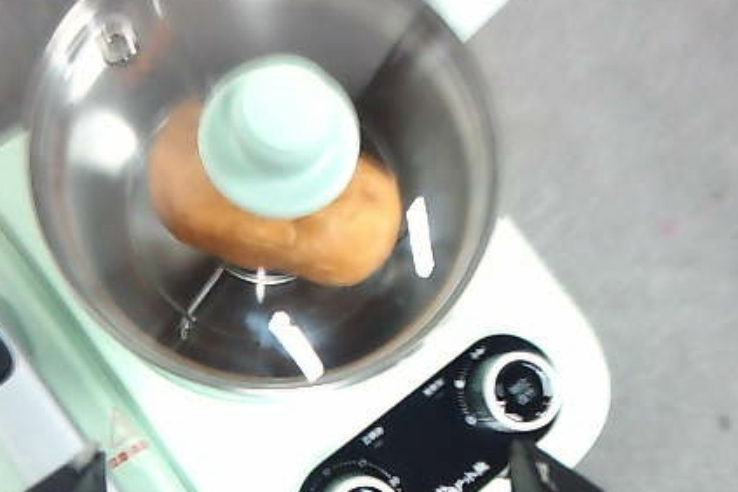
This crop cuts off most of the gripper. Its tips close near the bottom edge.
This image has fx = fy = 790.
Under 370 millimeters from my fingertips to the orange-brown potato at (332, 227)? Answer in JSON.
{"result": true}
